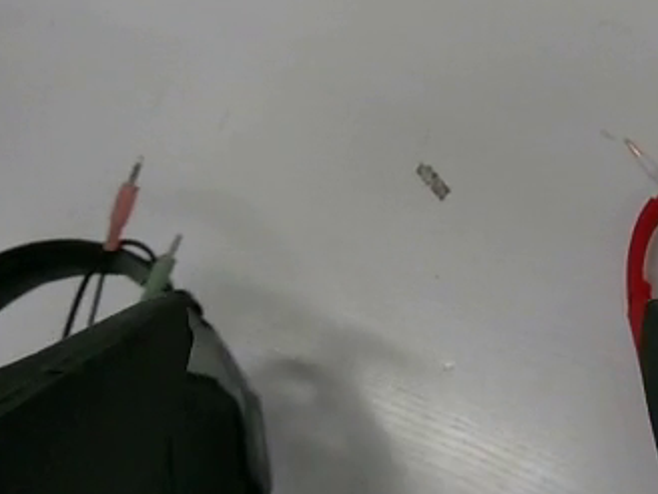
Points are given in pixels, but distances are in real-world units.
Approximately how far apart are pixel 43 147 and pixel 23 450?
0.59 meters

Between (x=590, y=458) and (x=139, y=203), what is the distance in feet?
1.18

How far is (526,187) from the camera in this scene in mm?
482

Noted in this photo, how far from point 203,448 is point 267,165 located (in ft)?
0.86

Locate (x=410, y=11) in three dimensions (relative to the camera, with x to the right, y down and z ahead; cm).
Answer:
(5.9, -17.2, 56.6)

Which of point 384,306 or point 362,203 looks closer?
point 384,306

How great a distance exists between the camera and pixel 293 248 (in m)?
0.53

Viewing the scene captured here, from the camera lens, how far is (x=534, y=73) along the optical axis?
0.51 meters

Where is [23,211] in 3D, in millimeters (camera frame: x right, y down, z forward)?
(-228, -27, 630)

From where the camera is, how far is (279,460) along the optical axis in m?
0.48

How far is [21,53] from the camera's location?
0.70m

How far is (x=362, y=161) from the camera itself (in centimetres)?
53.5

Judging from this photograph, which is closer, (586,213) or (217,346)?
(217,346)

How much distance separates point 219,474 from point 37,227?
0.34 m

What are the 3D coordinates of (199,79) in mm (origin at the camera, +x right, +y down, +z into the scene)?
(-97, -128, 616)

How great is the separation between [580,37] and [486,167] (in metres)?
0.11

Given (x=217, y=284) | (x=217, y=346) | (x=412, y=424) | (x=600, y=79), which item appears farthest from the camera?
(x=217, y=284)

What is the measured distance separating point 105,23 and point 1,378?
622mm

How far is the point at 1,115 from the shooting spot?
68.0 cm

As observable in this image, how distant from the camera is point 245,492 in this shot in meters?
0.35

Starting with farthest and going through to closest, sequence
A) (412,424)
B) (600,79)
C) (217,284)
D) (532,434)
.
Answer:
(217,284)
(600,79)
(412,424)
(532,434)

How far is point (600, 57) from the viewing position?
1.623 feet

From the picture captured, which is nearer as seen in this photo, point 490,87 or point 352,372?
point 352,372
